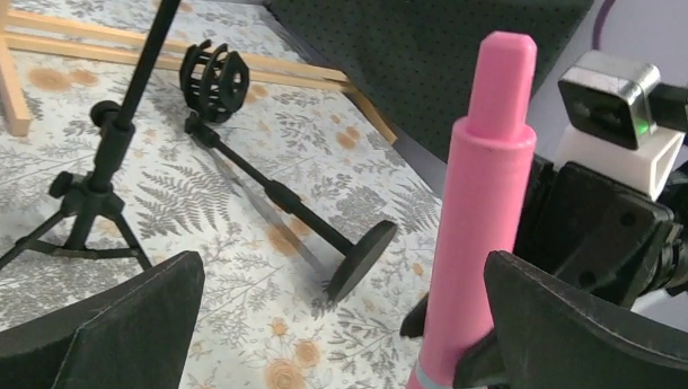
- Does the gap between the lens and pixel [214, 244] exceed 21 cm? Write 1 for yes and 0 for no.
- 1
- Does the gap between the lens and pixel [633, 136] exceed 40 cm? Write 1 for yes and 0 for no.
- 0
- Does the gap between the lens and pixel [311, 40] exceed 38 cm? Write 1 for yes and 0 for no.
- 1
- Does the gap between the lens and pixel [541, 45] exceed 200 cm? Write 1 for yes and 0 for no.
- 0
